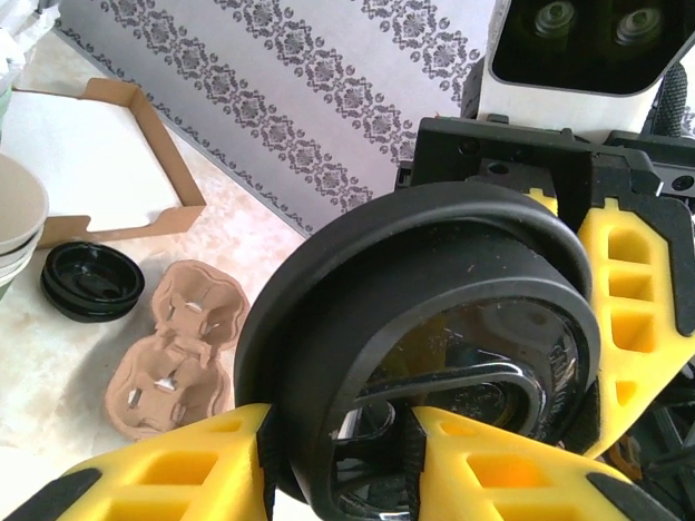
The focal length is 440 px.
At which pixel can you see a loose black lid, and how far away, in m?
[89,279], 0.427 m

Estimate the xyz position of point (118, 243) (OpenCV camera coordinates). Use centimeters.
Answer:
(-26.4, -2.0, 49.7)

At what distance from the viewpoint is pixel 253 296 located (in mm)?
585

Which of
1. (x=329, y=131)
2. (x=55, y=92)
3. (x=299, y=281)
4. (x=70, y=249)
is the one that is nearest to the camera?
(x=299, y=281)

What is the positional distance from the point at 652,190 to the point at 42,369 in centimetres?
44.8

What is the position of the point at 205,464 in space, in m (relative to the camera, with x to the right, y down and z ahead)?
(-0.023, 0.033, 0.070)

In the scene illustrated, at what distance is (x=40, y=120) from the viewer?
0.499 m

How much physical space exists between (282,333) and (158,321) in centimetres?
38.9

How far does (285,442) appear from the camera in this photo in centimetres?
8.4

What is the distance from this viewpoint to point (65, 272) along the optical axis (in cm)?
41.1

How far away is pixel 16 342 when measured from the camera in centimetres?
37.4

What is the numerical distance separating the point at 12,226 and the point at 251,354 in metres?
0.283

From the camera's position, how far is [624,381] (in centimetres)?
10.1

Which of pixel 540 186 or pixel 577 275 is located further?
pixel 540 186

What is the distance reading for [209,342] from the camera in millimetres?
473

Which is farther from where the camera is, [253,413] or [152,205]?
[152,205]

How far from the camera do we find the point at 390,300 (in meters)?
0.073

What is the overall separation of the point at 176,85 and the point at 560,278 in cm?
78.4
